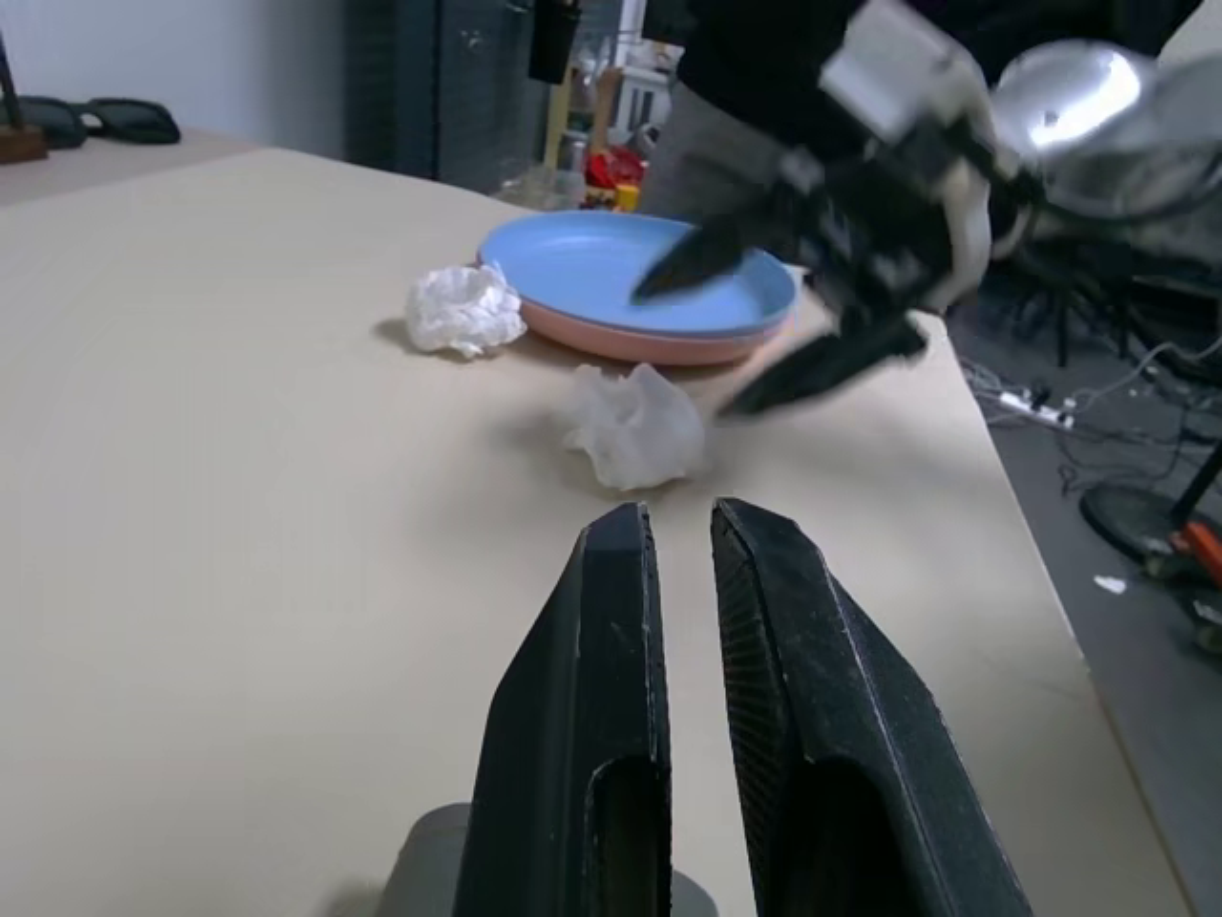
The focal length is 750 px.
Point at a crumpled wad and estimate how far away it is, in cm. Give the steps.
Position in the image: (638, 423)
Edges: (632, 369), (636, 490)
Size in pixels = √((636 − 632)² + (490 − 369)²) = 121 px
Real size ≈ 5.0 cm
Depth = focal length × real size / size in pixels = 750 × 5.0 / 121 = 31.0 cm
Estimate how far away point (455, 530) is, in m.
0.263
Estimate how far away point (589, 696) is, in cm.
6.3
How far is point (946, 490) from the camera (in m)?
0.347
